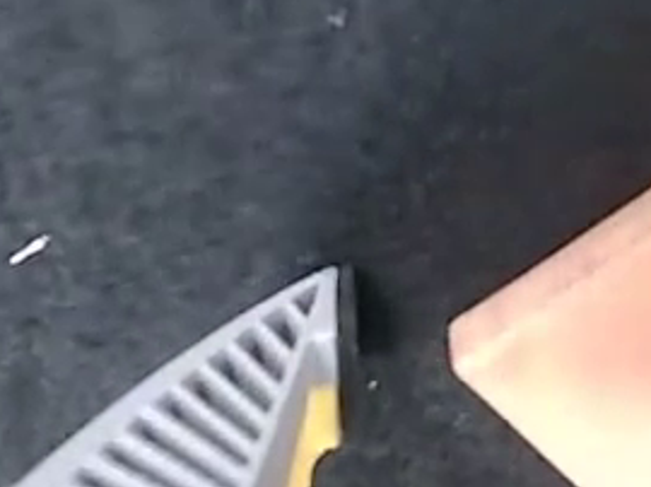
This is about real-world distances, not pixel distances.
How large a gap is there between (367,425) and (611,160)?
40 mm

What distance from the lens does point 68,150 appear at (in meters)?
0.104

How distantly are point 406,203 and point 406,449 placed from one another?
0.031 metres

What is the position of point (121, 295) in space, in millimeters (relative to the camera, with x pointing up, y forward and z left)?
(-5, 113, 20)

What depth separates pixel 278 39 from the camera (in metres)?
0.096

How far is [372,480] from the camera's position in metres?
0.125

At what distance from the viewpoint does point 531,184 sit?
0.336ft

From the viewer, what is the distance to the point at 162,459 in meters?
0.097

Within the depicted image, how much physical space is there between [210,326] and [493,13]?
44 millimetres

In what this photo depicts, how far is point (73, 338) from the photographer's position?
0.382 feet

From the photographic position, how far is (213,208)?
0.349 feet

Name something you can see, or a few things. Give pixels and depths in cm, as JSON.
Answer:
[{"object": "tan triangle", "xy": [606, 338], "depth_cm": 11.1}]

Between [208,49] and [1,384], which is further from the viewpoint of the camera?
[1,384]

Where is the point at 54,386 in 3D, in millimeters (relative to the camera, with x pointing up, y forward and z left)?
(-15, 120, 28)

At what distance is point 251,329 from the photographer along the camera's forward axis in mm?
110
